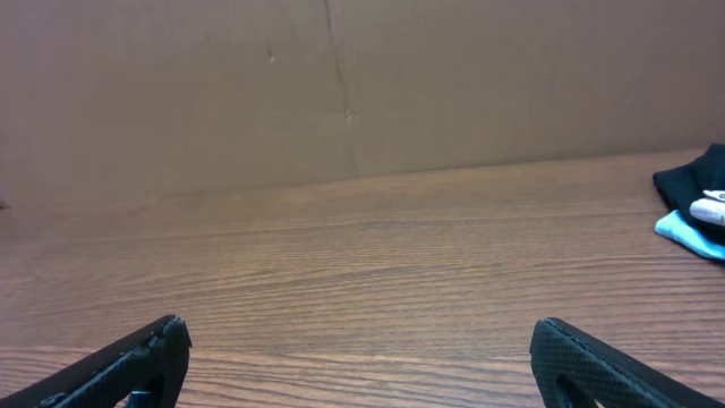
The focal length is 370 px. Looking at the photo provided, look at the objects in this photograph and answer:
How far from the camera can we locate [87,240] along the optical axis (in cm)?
60.9

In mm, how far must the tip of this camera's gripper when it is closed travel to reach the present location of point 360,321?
265

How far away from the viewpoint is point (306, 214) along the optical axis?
22.06 inches

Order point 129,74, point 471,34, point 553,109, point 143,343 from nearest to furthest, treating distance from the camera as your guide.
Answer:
point 143,343, point 471,34, point 553,109, point 129,74

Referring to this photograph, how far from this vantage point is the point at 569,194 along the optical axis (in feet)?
1.595

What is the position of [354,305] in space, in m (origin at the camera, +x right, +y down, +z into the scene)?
(-0.005, 0.103, 0.369)

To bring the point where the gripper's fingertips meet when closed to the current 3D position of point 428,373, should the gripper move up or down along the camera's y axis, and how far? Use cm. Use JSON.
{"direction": "down", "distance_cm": 10.0}

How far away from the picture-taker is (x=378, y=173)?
25.37 inches

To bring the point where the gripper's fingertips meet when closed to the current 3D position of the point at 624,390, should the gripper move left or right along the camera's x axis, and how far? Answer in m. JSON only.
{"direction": "right", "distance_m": 0.047}

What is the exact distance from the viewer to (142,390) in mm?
80

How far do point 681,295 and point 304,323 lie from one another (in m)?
0.335

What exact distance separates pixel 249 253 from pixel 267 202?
15.3 cm

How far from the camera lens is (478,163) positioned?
0.610 m

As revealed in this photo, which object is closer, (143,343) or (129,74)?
(143,343)

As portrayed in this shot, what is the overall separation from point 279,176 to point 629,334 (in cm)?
55.0

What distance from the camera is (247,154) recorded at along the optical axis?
659 millimetres

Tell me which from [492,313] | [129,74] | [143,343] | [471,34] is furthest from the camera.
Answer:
[129,74]

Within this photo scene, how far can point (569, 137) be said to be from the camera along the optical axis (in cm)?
56.7

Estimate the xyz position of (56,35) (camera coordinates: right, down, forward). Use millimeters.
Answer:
(-489, -269, 587)

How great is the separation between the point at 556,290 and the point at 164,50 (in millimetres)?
633

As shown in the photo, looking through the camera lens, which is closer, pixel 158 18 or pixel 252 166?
pixel 158 18

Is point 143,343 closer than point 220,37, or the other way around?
point 143,343

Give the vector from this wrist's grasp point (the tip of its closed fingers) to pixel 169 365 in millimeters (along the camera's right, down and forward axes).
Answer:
(-45, 4, -8)

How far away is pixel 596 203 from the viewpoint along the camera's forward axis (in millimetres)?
456

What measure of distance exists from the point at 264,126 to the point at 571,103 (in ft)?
1.586

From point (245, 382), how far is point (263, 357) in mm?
26

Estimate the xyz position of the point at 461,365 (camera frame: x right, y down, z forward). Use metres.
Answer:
(0.081, 0.129, 0.289)
